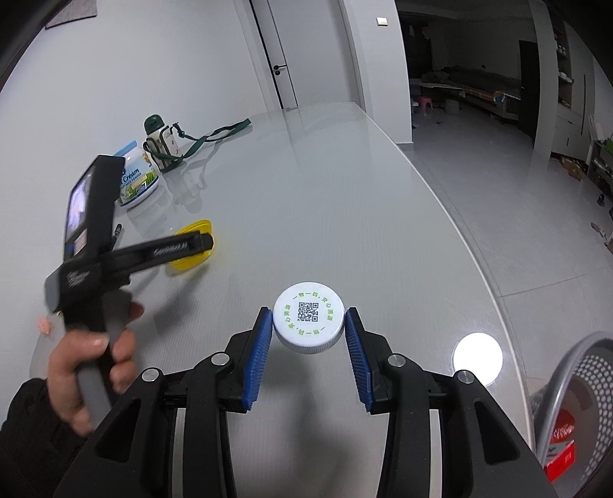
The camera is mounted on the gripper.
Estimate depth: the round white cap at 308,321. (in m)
0.115 metres

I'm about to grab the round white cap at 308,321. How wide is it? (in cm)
3.6 centimetres

